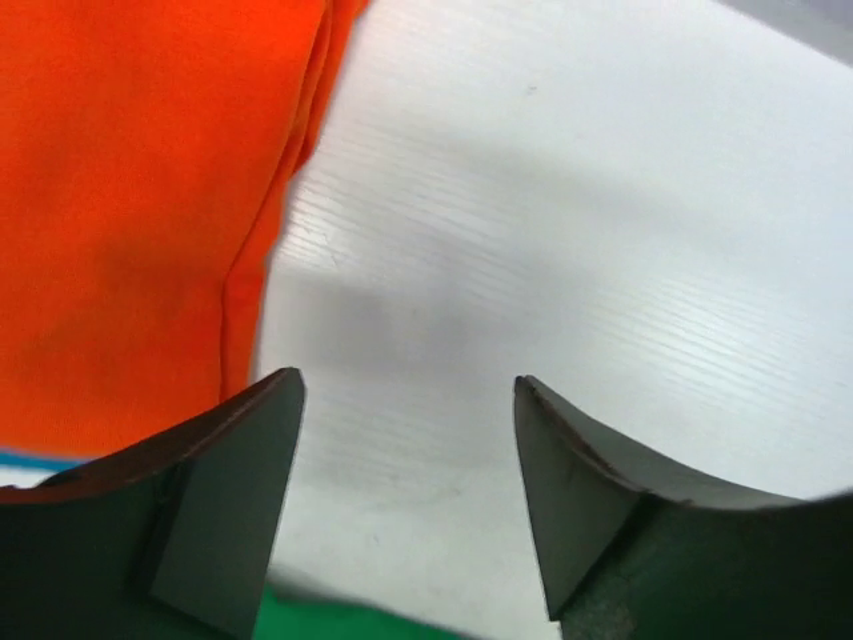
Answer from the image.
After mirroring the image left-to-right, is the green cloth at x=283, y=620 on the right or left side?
right
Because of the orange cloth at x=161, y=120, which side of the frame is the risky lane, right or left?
left
